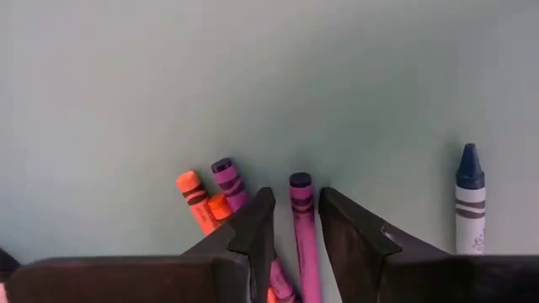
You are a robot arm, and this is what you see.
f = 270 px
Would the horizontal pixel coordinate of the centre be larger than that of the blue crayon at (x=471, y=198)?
no
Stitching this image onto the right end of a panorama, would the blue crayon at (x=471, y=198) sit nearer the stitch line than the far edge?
no
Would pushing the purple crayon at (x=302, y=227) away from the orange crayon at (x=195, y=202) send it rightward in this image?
yes
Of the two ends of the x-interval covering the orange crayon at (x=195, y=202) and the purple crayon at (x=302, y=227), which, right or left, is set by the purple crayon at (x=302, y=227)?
right
